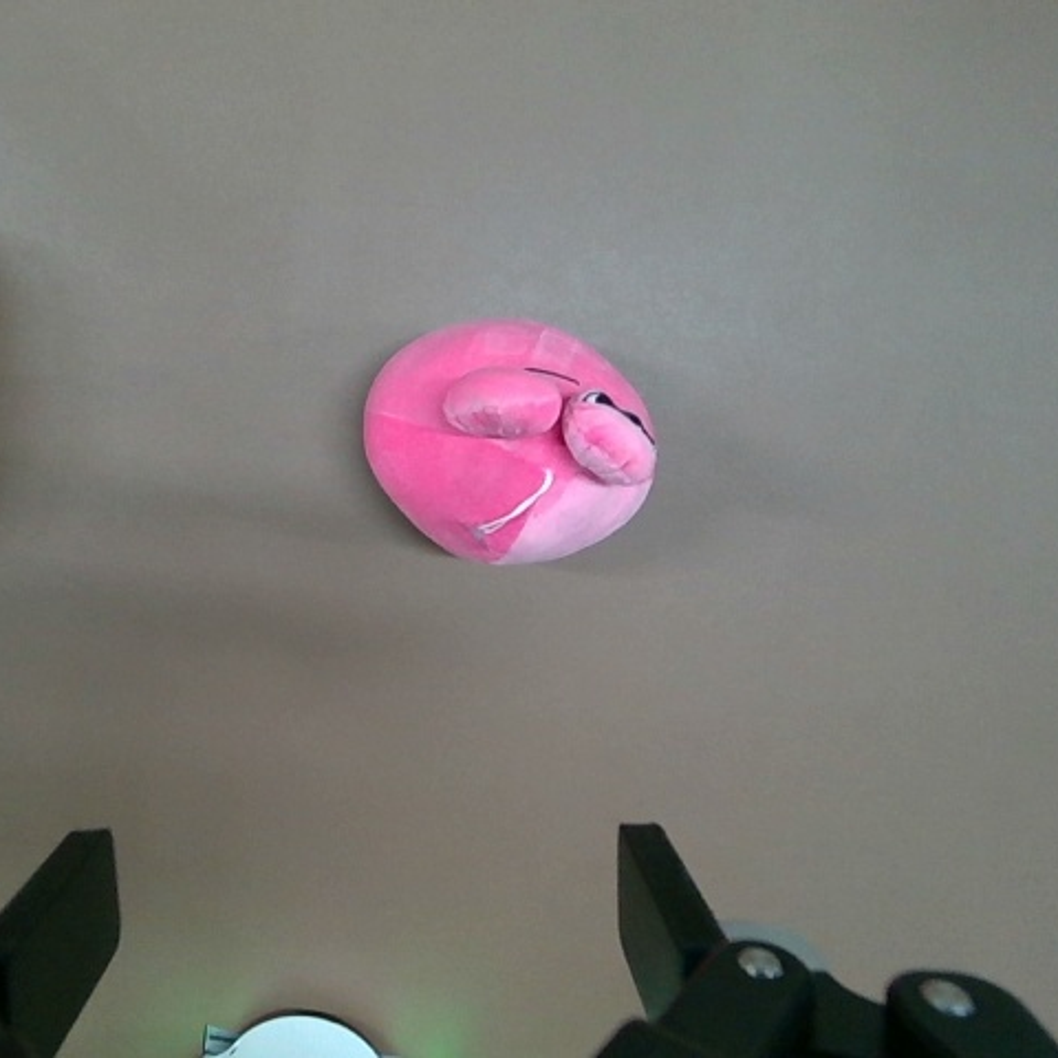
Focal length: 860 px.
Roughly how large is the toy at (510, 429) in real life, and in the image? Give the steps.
Real size ~ 14.7 cm
Edge pixels: (510, 320), (510, 563)
Size in pixels = 563 - 320 = 243 px
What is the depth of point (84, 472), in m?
0.64
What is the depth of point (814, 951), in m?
0.68
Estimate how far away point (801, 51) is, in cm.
56.7
